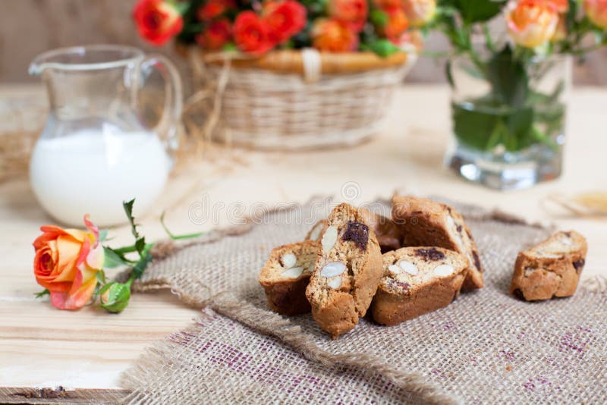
Measured from the camera, the orange rose at (68, 264) is 26 inches away.
Measured from the camera, the biscotti cookie at (344, 271) is 25 inches away.
Measured from the camera, the wicker basket is 37 inches away.
Measured from the camera, pixel (572, 33) is 33 inches away.
Measured from the camera, the glass vase is 33 inches away.
